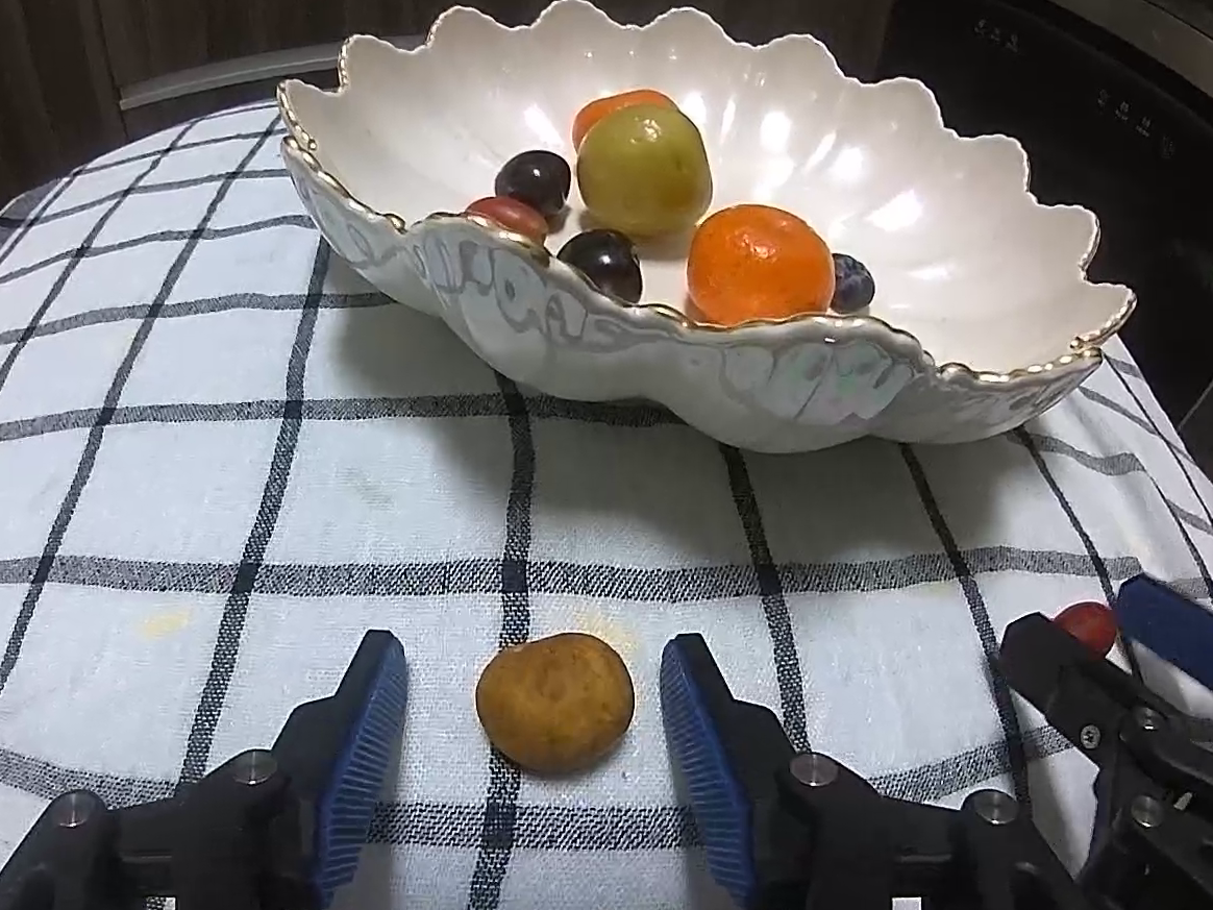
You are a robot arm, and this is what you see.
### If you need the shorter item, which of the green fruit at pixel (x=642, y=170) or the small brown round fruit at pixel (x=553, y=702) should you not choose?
the green fruit

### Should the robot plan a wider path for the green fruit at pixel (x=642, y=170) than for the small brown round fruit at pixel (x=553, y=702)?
yes

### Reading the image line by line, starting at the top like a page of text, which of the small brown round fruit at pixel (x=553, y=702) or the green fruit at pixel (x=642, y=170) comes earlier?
the green fruit

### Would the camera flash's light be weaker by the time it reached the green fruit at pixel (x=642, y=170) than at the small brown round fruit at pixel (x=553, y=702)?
yes

